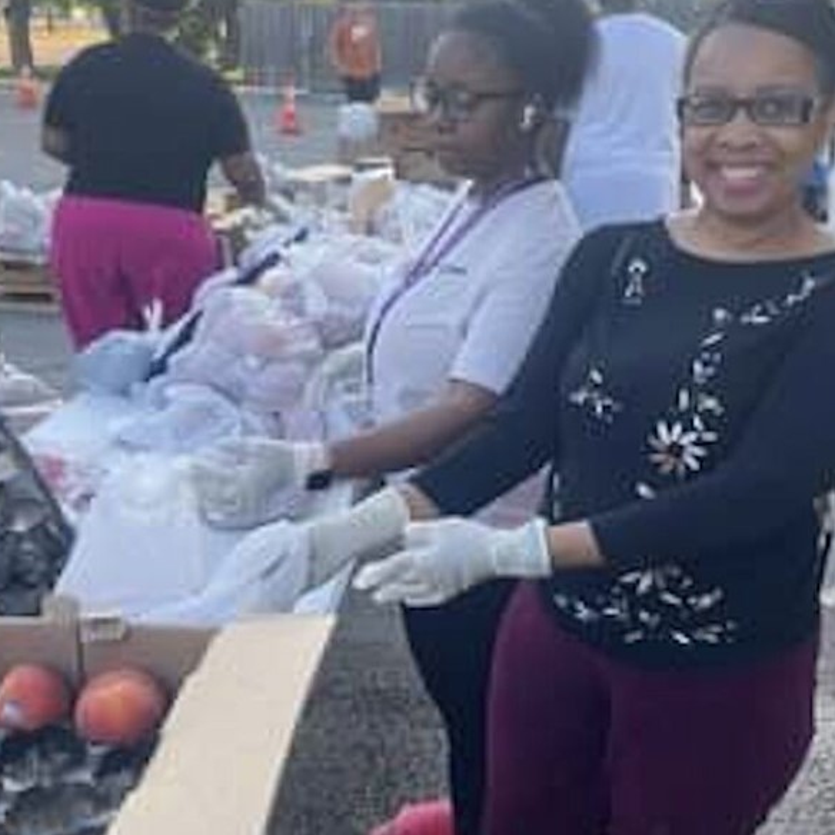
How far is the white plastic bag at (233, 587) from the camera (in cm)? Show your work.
Edges: (143, 616), (308, 582)
Actual size ≈ 21.8 cm
Size in pixels = √((308 − 143)² + (616 − 582)²) = 168 px
Focal length ≈ 1340 px
Depth = focal length × actual size / size in pixels = 1340 × 21.8 / 168 = 173.9 cm
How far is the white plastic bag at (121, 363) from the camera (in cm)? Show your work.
Edges: (74, 363), (152, 363)
Actual size ≈ 16.5 cm
Size in pixels = 152 − 74 = 78 px
Depth = focal length × actual size / size in pixels = 1340 × 16.5 / 78 = 283.5 cm
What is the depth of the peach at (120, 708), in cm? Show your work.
Edges: (73, 707), (168, 707)
Actual size ≈ 11.7 cm
Size in pixels = 168 − 73 = 95 px
Depth = focal length × actual size / size in pixels = 1340 × 11.7 / 95 = 165.0 cm
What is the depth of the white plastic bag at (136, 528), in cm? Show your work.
Edges: (186, 457), (82, 612)
Actual size ≈ 26.8 cm
Size in pixels = √((186 − 82)² + (612 − 457)²) = 187 px
Depth = focal length × actual size / size in pixels = 1340 × 26.8 / 187 = 192.0 cm
